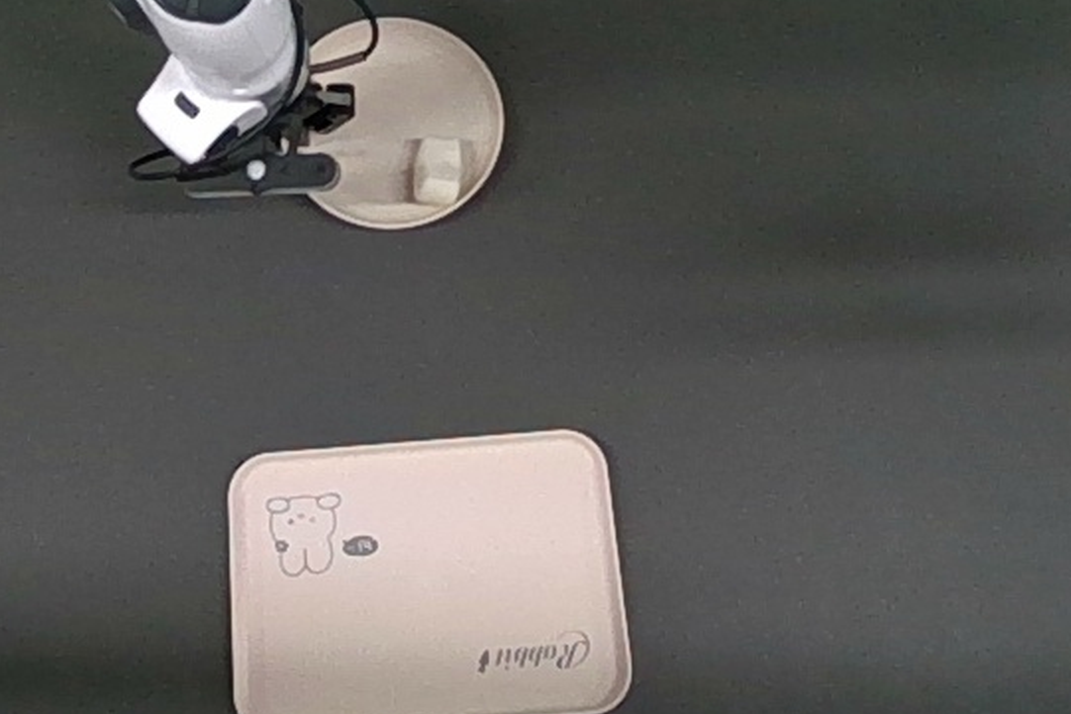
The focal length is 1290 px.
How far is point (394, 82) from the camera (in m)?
1.157
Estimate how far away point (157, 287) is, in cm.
111.3
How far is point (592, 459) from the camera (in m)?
1.038
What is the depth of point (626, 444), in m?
1.048
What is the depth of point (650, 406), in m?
1.058
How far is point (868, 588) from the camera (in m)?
0.999
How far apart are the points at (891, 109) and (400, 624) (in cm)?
61.5
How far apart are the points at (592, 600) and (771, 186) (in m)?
0.386
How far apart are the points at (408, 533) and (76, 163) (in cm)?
44.4
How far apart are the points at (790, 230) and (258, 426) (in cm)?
48.2
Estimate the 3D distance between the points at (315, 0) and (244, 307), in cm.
30.2
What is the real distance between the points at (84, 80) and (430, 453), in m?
0.470
